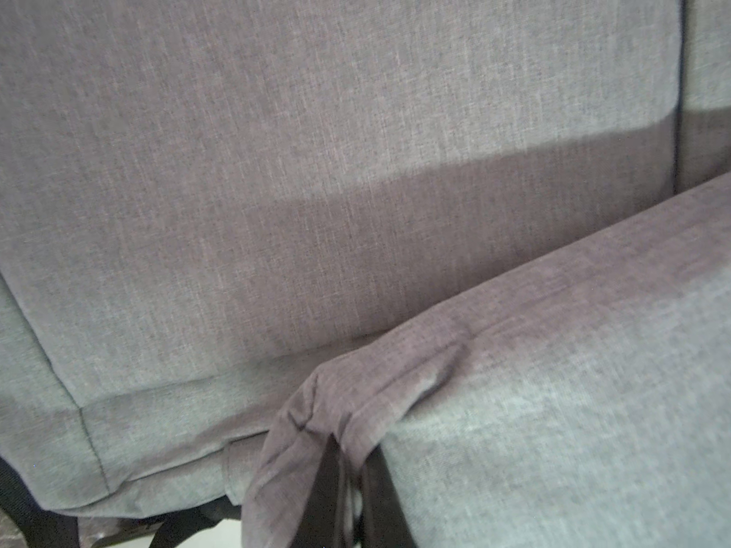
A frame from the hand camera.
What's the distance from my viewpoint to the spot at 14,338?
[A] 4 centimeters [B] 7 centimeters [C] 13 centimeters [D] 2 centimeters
[C]

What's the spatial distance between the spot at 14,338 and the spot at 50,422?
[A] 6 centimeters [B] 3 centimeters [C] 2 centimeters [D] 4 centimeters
[D]

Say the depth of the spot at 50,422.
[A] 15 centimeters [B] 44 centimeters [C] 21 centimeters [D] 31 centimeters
[A]

